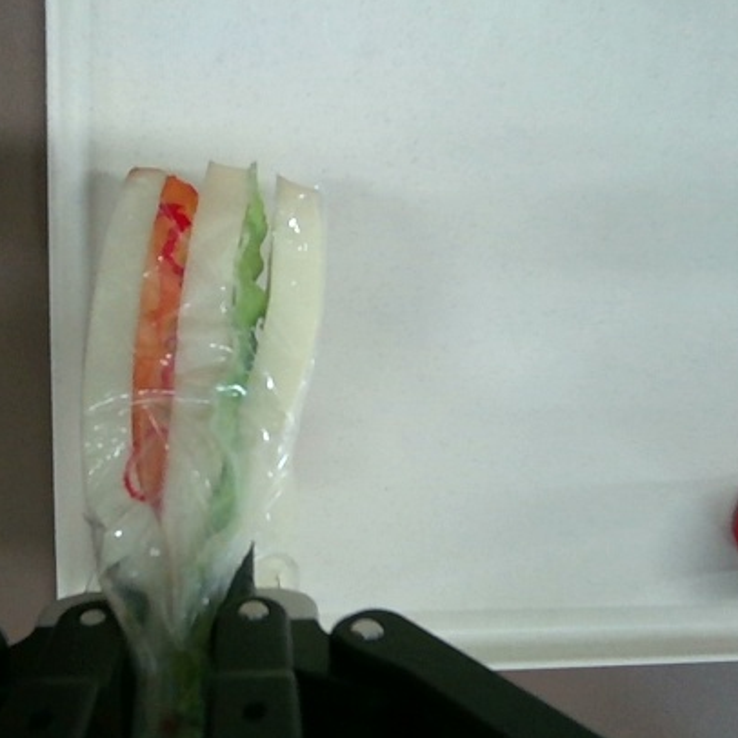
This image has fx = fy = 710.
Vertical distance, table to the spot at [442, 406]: 0.000 meters
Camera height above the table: 0.228 meters
